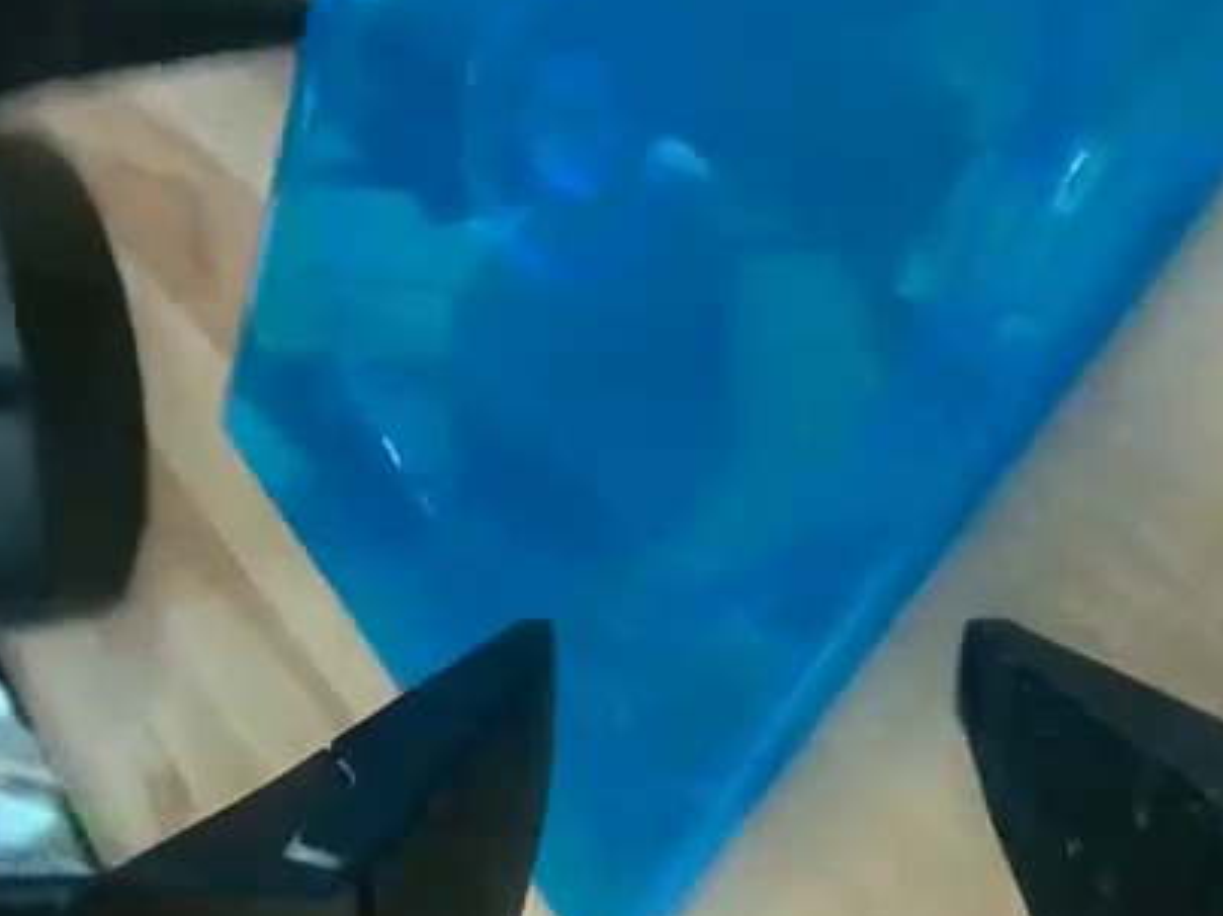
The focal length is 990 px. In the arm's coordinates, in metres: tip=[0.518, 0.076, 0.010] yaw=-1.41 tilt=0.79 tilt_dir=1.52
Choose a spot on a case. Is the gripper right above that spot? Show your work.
Case: pixel (632, 872)
Spot straight below the gripper: (880, 641)
Error right in the image ≈ -0.040 m
Error up in the image ≈ -0.046 m
Image right, in the arm's axes = (cos(yaw), sin(yaw)) = (cos(-1.41), sin(-1.41)) = (0.160, -0.987)
Image up, in the arm's axes = (-sin(yaw), cos(yaw)) = (0.987, 0.160)
Move = error right × image right + error up × image up = -0.040 × (0.160, -0.987) + (-0.046) × (0.987, 0.160) = (-0.052, 0.032) m
New position = tip + move = (0.518, 0.076) + (-0.052, 0.032) = (0.466, 0.108) m
Distance to move = √((-0.052)² + 0.032²) = 0.061 m
Lined up (within 0.02 m)? 0.061 ≥ 0.02, so no
